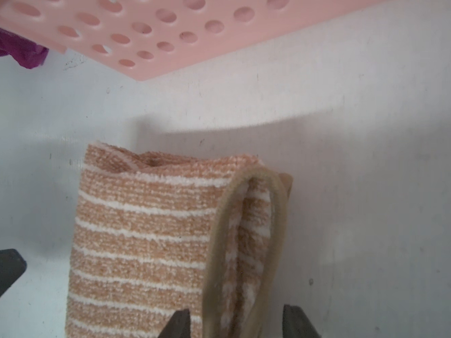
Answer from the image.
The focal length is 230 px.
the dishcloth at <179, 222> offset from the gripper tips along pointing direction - 2 cm
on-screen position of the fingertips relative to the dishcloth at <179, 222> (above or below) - below
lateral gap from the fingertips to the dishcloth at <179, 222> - 2 cm to the left
